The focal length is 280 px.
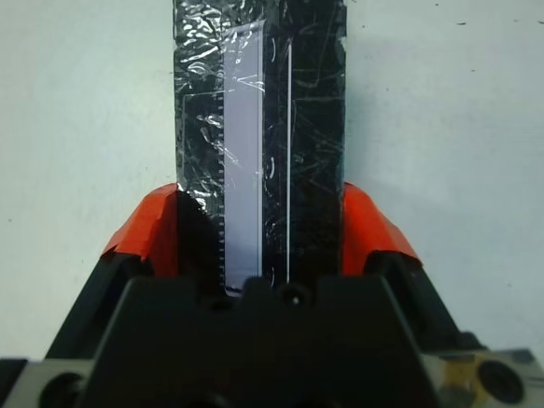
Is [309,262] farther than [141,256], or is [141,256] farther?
[309,262]

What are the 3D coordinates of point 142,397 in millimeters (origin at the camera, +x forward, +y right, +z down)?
(39, -19, 29)

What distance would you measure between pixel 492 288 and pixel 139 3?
0.246 metres

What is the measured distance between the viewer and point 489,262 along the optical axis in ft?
0.435

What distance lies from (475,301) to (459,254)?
2.2 cm

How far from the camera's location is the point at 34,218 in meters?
0.157

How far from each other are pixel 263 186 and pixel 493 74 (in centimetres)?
13.3

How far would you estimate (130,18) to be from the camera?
0.171 m

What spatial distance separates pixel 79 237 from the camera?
155 millimetres

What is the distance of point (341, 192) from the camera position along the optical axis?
105 mm

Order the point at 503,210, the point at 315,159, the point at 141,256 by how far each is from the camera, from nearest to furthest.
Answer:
1. the point at 141,256
2. the point at 315,159
3. the point at 503,210

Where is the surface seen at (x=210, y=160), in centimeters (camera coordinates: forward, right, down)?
(10.7, -2.3, -1.7)

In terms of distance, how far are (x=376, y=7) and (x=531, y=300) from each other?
0.528 feet

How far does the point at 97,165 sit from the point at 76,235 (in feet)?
0.139

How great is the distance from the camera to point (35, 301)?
150 mm

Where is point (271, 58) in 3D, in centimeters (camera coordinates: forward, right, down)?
(10.3, 0.0, -5.2)

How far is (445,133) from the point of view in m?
0.144

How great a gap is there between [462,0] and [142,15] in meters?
0.179

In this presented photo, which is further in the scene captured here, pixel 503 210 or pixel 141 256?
pixel 503 210

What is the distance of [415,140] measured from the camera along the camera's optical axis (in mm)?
145

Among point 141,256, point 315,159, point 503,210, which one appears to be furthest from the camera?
point 503,210

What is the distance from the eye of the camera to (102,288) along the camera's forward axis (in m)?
0.067

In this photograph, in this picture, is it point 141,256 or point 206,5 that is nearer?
point 141,256
